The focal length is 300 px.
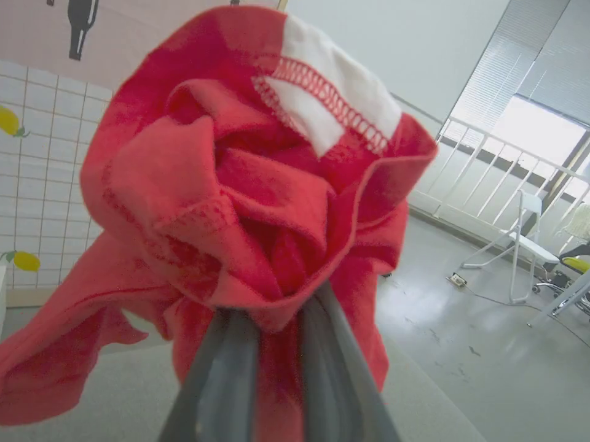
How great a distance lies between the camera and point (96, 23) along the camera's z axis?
0.51 meters

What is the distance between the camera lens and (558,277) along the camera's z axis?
10.860 ft

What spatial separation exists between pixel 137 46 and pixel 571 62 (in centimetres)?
401.4

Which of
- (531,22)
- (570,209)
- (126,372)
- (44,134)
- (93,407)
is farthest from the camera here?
(570,209)

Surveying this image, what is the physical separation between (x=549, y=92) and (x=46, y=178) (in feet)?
13.61

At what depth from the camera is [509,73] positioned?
3121 millimetres

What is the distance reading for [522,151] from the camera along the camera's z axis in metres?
3.36

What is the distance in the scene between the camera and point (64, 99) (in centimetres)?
54.4

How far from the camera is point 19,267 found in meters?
0.67

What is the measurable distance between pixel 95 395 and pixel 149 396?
0.06 metres

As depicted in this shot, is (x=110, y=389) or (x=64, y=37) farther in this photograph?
(x=64, y=37)

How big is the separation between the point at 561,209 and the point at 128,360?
14.375ft

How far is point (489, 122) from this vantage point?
3.29 meters

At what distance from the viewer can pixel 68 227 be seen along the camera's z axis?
67.7 centimetres

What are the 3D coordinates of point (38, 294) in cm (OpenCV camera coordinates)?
(-67.2, 19.5, 72.5)

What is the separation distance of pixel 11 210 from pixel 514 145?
13.507 ft

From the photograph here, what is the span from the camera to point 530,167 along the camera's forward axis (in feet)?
11.16

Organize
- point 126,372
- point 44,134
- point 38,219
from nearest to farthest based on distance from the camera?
1. point 126,372
2. point 44,134
3. point 38,219

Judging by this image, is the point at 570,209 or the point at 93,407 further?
the point at 570,209

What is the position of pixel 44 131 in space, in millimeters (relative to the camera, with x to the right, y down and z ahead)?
(-509, -183, 554)

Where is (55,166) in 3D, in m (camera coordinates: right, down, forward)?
(-0.518, -0.117, 0.596)

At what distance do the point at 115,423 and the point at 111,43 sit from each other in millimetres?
637

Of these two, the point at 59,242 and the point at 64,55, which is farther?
the point at 59,242
